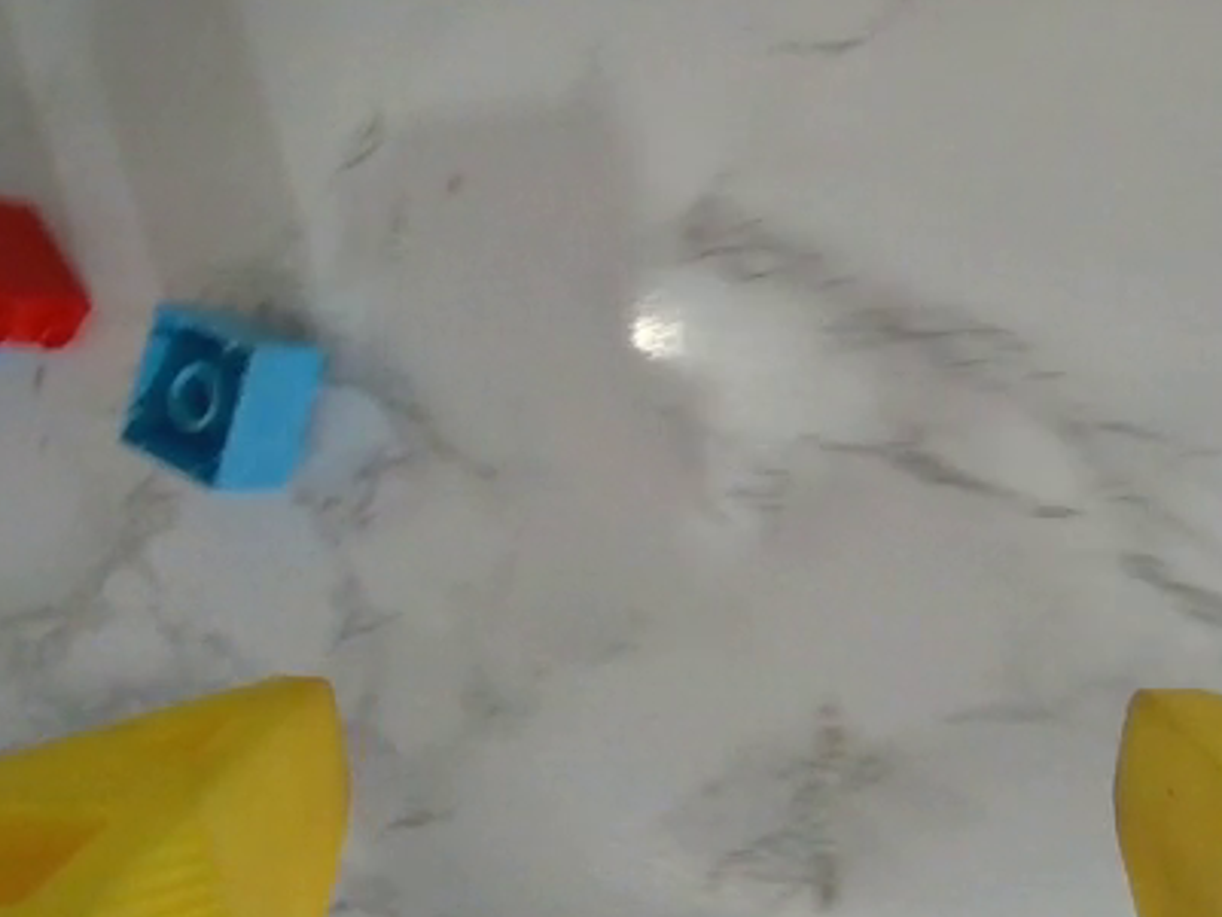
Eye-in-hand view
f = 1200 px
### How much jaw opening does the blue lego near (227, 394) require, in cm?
3.8 cm

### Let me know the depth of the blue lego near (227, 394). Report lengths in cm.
24.4 cm

